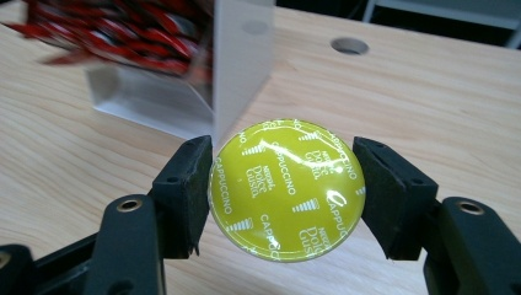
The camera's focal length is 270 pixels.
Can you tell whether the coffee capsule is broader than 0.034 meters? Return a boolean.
True

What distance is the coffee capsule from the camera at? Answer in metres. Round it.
0.08 meters.

